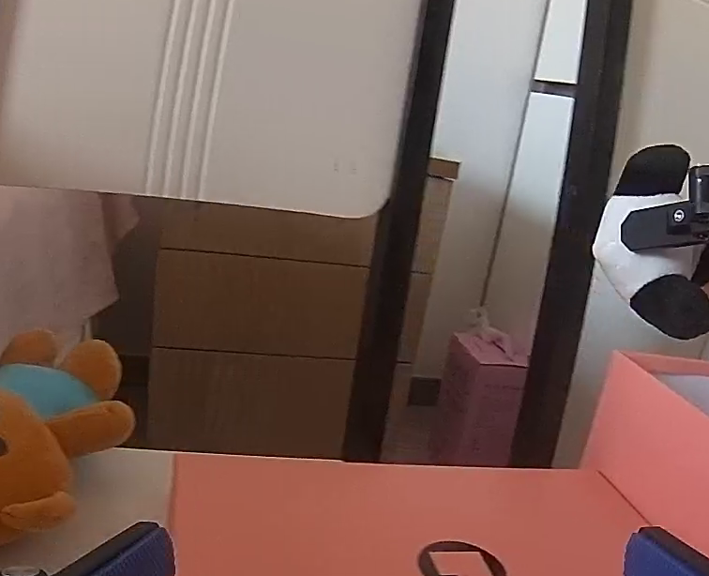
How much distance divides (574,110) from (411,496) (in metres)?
0.317

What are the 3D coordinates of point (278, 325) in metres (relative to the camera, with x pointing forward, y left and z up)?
(1.023, 0.112, -0.053)

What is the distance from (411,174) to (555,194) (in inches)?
34.93

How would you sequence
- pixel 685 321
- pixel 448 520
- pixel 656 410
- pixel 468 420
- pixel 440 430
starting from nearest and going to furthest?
pixel 685 321
pixel 448 520
pixel 656 410
pixel 468 420
pixel 440 430

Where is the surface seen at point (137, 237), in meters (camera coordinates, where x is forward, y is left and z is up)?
(1.157, 0.369, 0.090)

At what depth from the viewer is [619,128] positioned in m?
0.506

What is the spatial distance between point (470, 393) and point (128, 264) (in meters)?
0.646

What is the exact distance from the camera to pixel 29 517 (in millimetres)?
318

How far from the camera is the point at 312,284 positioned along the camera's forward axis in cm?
101.5

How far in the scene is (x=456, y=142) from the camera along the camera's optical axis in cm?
143.4

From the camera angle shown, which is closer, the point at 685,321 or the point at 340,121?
the point at 685,321

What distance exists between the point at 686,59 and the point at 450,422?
0.938 metres

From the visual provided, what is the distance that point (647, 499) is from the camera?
1.450 ft

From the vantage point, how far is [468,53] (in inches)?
54.58

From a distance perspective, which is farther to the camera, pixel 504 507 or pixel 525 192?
pixel 525 192

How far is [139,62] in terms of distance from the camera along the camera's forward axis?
445 millimetres

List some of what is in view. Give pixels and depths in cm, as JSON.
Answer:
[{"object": "pink box lid", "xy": [369, 560], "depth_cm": 35.4}]

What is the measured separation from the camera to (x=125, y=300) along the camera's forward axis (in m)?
1.101
